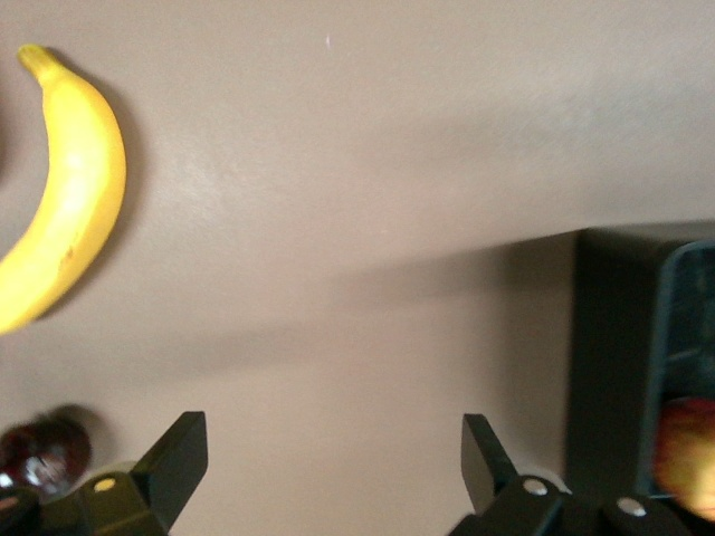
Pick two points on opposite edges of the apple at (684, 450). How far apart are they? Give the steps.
True size ≈ 7.0 cm
Edge pixels: (684, 399), (684, 507)
Apparent size = 507 - 399 = 108 px
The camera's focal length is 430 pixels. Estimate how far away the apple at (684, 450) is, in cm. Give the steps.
Distance from the camera = focal length × true size / apparent size = 430 × 7.0 / 108 = 27.9 cm
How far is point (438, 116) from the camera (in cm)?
27.6
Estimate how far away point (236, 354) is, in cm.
31.7
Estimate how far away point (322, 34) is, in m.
0.265
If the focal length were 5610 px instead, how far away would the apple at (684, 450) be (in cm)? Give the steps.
Distance from the camera = focal length × true size / apparent size = 5610 × 7.0 / 108 = 363.6 cm
